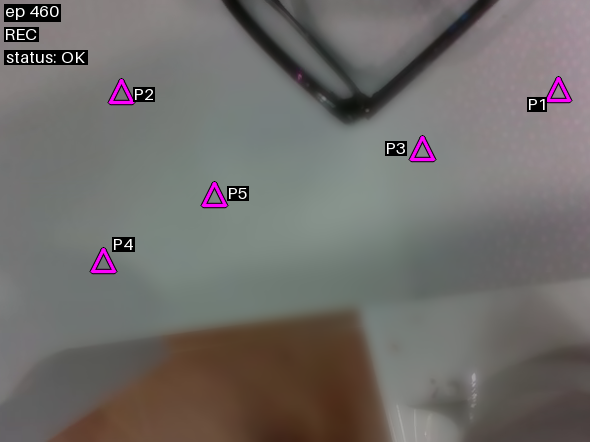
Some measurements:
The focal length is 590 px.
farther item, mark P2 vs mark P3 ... mark P2
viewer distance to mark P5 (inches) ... 7.6
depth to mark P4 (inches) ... 8.4
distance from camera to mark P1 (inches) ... 6.2
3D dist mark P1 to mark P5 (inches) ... 4.2
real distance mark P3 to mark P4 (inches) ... 4.7
